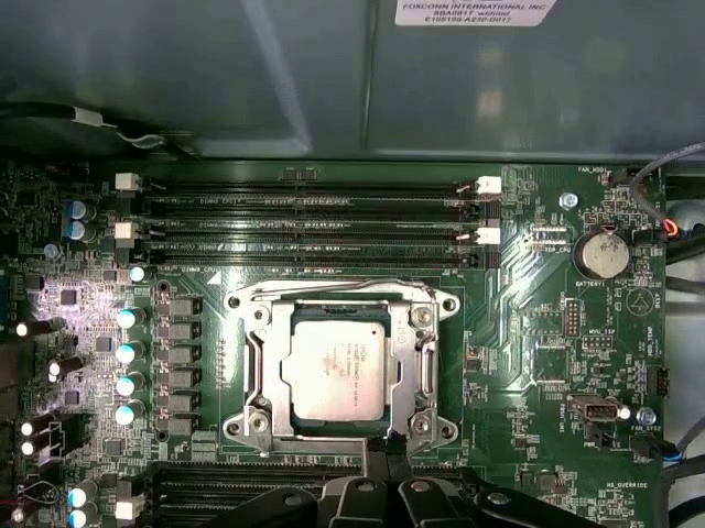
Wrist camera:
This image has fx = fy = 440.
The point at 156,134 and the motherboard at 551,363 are 19 centimeters apart.
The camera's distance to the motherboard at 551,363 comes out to 19 centimeters.
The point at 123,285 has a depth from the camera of 19 centimeters.
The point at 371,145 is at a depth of 18 centimeters.
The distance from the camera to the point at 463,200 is 19 centimeters.
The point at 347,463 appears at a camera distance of 19 centimeters.
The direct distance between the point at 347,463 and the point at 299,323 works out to 7 centimeters.
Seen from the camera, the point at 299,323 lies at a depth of 18 centimeters.
